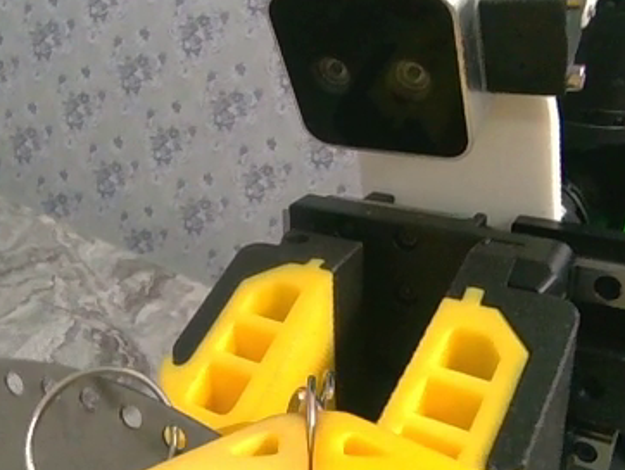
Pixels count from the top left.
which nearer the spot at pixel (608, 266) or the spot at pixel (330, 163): The spot at pixel (608, 266).
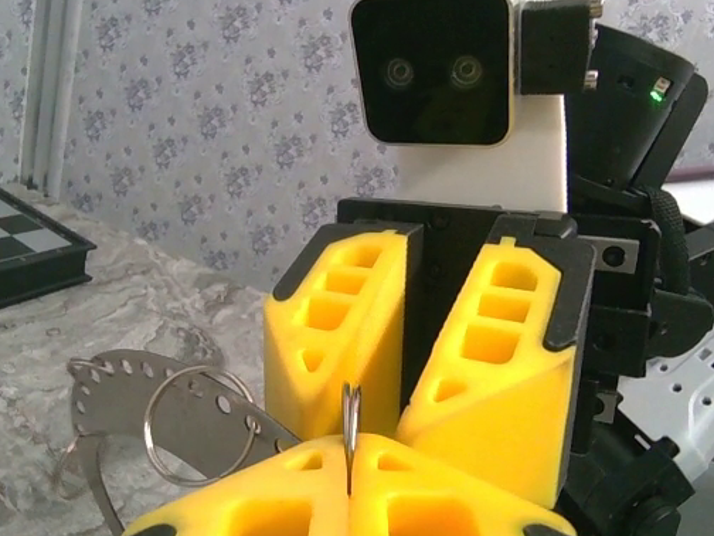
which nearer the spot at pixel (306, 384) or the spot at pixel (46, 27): The spot at pixel (306, 384).
